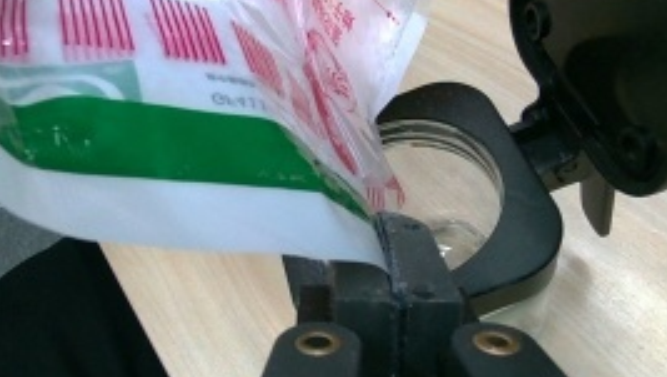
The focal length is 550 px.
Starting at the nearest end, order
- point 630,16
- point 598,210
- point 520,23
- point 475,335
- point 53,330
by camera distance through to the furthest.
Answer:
1. point 475,335
2. point 630,16
3. point 520,23
4. point 598,210
5. point 53,330

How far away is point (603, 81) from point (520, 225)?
0.039m

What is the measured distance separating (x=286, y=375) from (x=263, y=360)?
6.65 inches

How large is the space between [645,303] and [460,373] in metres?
0.166

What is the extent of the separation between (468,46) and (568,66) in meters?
0.161

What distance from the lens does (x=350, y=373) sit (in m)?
0.065

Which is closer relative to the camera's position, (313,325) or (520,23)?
(313,325)

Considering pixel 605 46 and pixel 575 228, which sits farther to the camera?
pixel 575 228

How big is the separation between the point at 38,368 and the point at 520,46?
35.6cm

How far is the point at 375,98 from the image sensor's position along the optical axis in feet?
0.523

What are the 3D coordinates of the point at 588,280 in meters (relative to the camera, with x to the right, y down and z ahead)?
(0.099, 0.036, 0.210)

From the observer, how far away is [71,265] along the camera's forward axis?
1.335ft

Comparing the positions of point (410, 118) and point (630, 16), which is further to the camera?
point (410, 118)

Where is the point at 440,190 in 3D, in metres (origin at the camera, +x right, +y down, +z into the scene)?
(0.033, 0.001, 0.170)

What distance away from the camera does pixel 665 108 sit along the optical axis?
0.109m

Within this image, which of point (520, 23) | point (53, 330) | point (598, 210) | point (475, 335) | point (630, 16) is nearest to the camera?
point (475, 335)

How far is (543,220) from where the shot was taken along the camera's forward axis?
0.140 m

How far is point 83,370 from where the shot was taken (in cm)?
34.9

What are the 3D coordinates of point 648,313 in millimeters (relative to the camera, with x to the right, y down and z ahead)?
(116, 46, 197)

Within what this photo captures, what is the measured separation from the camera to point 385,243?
10.5cm

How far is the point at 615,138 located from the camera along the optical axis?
0.420 ft

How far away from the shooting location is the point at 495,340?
0.073 metres

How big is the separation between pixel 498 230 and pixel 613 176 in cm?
3.0
